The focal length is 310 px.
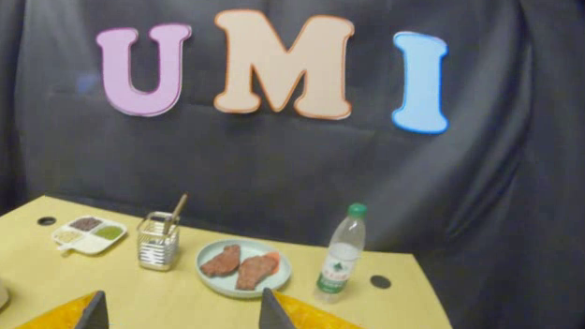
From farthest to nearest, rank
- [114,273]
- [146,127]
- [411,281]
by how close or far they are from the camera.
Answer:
[146,127], [411,281], [114,273]

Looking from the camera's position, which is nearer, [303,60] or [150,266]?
[150,266]

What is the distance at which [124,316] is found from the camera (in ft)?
1.311

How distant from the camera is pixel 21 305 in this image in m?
0.317

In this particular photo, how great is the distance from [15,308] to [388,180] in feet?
3.013

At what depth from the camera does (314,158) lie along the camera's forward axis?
0.813m

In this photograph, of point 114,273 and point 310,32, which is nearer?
point 114,273

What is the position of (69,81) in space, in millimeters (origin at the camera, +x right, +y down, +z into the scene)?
(-655, -316, 728)

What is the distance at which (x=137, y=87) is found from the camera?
75.4 centimetres

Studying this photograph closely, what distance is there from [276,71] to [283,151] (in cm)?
23.5

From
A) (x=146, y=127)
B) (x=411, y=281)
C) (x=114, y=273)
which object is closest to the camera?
(x=114, y=273)

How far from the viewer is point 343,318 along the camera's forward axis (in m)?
0.536

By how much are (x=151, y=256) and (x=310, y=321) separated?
55.7 cm

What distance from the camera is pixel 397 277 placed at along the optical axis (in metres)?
0.701

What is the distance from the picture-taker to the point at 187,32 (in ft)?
2.352

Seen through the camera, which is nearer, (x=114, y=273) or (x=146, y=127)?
(x=114, y=273)

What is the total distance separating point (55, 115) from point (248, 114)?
0.623m

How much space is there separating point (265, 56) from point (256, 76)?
0.208 ft

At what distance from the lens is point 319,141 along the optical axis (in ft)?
2.624

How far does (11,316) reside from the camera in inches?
11.08

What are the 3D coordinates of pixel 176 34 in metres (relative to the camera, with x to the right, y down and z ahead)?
(-0.282, -0.409, 0.716)

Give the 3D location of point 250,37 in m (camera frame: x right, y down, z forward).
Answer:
(-0.084, -0.374, 0.725)

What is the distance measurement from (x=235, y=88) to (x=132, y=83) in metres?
0.298
